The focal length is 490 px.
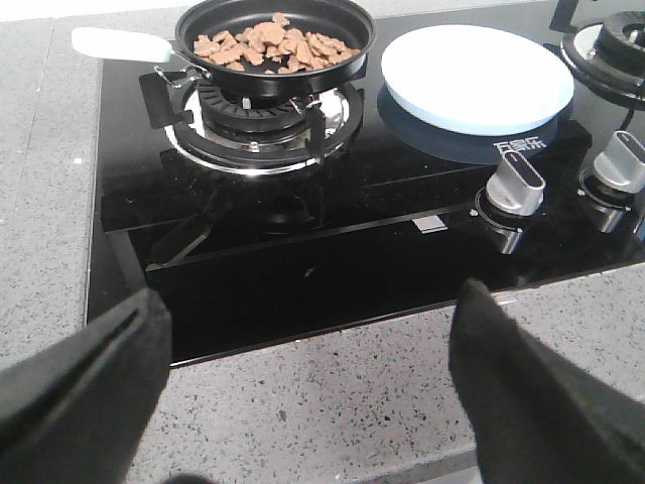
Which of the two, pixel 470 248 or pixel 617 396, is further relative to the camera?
pixel 470 248

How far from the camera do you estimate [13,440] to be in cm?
6.1

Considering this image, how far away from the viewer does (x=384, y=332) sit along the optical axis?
0.32m

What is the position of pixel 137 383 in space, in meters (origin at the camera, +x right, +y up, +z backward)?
(-0.034, -0.030, -0.090)

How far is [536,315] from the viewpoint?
1.074 feet

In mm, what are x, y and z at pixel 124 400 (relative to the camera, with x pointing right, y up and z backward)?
(-34, -31, -86)

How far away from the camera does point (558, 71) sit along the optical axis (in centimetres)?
48.6

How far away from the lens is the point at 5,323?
0.32m

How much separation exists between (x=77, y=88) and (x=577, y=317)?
0.50m

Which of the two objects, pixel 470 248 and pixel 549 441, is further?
pixel 470 248

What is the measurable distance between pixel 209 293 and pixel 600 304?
26.1 cm

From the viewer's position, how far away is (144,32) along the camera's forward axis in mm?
597

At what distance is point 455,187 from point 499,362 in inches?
12.99

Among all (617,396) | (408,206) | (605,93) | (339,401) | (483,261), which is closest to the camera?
(617,396)

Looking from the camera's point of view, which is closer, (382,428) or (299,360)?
(382,428)

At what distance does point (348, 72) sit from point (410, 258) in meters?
0.15

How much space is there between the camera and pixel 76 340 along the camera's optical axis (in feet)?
0.26

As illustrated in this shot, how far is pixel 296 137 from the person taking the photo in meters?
0.43

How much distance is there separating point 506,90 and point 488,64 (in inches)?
1.81

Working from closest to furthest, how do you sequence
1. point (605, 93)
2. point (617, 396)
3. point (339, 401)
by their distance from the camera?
1. point (617, 396)
2. point (339, 401)
3. point (605, 93)

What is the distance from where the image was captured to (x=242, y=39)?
43.6 cm

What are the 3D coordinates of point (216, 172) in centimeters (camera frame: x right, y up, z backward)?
(-9.0, 3.9, -41.4)

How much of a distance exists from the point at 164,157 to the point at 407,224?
0.707 feet
